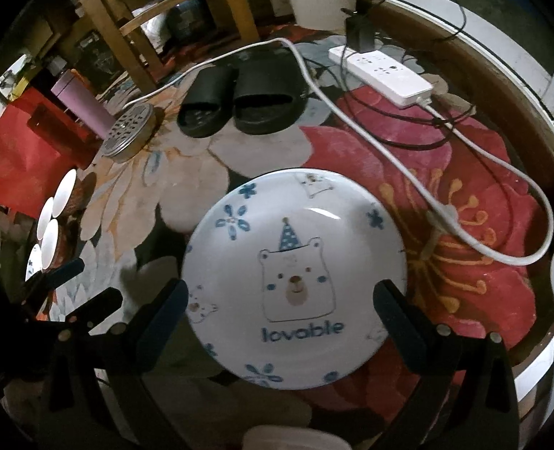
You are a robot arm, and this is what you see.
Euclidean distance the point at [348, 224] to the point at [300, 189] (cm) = 5.3
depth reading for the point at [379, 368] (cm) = 16.5
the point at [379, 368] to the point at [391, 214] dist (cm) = 16.0
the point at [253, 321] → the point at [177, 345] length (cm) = 10.8
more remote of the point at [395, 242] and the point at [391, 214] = point at [391, 214]
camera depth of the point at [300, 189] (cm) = 20.1
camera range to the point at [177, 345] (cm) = 21.2
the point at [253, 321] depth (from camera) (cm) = 19.0
